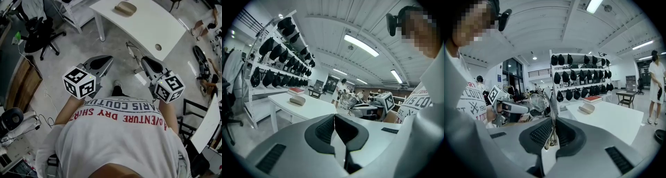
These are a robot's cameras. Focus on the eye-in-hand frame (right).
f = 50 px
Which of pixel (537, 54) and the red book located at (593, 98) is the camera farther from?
pixel (537, 54)

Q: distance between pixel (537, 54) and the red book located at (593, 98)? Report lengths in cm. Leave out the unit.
620.5

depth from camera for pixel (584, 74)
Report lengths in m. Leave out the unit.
1.073

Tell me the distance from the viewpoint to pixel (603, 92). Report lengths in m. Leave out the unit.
1.203

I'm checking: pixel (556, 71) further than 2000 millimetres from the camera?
No.

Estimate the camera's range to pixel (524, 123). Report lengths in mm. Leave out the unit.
69

